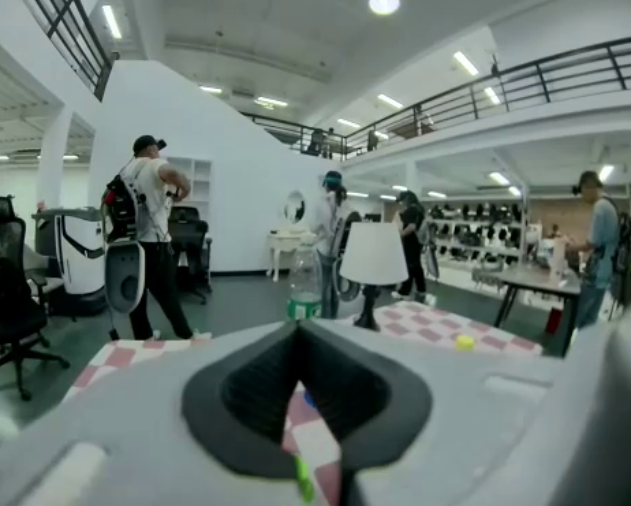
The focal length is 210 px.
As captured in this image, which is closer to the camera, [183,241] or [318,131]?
[183,241]

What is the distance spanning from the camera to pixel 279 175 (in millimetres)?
3138

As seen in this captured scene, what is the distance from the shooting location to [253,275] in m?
3.192

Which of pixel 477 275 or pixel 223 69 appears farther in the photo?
pixel 223 69

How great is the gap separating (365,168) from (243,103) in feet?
14.663

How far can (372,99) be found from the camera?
5.118m

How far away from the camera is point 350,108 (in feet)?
18.649

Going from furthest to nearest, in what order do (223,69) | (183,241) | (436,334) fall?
(223,69), (183,241), (436,334)

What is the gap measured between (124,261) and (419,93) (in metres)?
7.170

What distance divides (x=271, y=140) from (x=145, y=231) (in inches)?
101.31

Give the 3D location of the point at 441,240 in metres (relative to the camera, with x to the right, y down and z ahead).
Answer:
(2.324, -0.184, 3.553)

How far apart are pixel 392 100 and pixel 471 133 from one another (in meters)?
3.817

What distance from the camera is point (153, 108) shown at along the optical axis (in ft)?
6.163

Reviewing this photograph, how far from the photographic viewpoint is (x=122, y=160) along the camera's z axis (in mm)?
1849

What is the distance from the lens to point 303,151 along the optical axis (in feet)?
15.817

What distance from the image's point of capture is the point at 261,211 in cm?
306.7

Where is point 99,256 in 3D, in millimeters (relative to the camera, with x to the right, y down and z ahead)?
(-2083, 118, 1392)

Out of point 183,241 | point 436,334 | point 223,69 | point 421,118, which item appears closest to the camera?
point 436,334

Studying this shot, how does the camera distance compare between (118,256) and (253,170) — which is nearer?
(118,256)

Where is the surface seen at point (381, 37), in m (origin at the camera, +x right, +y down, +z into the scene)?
(1.612, -4.519, 2.957)

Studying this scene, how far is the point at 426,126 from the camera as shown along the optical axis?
3211mm

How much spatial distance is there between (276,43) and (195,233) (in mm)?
5028

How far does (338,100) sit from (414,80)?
2172 mm
